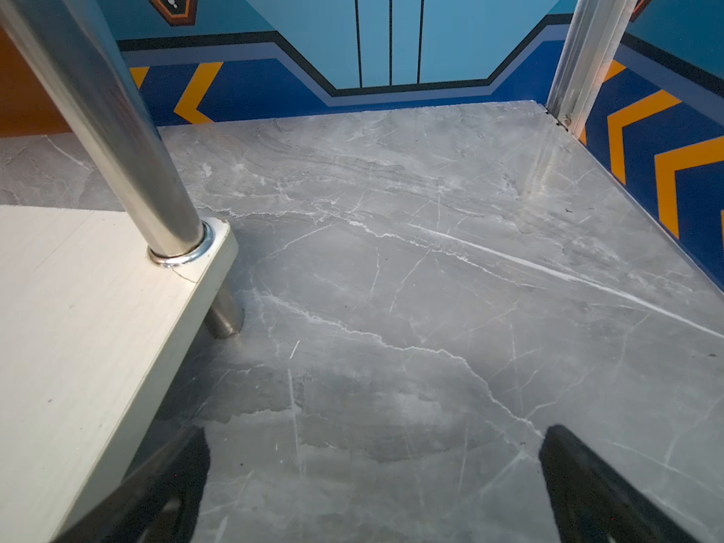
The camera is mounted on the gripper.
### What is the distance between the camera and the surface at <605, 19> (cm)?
~33 cm

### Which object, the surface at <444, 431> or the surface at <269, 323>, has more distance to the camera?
the surface at <269, 323>

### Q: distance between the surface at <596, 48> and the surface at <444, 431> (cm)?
~43 cm

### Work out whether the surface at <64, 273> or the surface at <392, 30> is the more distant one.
the surface at <392, 30>

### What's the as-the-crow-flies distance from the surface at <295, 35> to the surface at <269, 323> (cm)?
~32 cm

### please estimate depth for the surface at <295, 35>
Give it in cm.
~36 cm

